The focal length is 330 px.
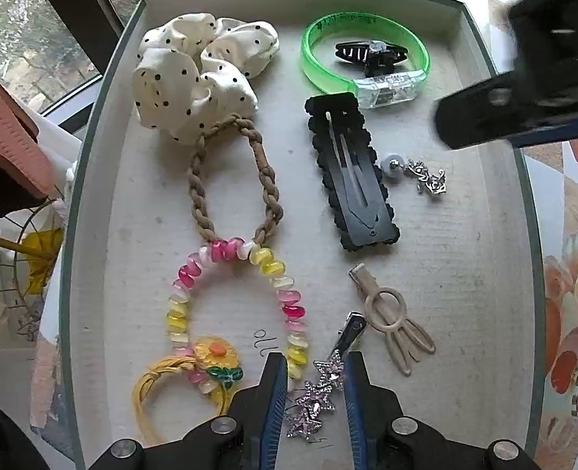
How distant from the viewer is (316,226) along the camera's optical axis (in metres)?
0.152

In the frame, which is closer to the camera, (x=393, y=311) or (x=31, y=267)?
(x=393, y=311)

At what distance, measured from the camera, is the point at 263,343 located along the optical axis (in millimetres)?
139

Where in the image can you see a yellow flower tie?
(184, 378)

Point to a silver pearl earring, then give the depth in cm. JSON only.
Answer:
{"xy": [415, 174], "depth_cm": 15.7}

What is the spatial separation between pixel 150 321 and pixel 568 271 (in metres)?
0.237

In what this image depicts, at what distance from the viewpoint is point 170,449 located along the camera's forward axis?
6.7cm

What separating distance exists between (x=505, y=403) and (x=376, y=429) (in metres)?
0.106

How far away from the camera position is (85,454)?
10.4cm

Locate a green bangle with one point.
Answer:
(316,72)

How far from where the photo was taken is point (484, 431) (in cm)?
12.7

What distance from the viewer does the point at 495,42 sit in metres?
0.195

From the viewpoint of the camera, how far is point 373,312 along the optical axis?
0.464 ft

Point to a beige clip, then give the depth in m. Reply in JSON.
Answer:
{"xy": [393, 319], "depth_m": 0.141}

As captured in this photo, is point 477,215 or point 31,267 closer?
point 477,215

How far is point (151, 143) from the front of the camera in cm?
16.7

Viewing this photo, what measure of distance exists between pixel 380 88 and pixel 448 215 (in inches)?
2.95

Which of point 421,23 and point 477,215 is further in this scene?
point 421,23

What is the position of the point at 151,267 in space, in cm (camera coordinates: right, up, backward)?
(-6.7, -1.4, -15.0)

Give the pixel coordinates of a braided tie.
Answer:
[232,179]

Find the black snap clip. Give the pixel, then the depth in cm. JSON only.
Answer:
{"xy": [350, 179], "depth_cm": 15.2}

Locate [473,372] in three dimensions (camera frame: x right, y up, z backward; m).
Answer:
(0.091, -0.066, -0.135)

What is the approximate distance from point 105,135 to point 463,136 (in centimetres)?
16.2
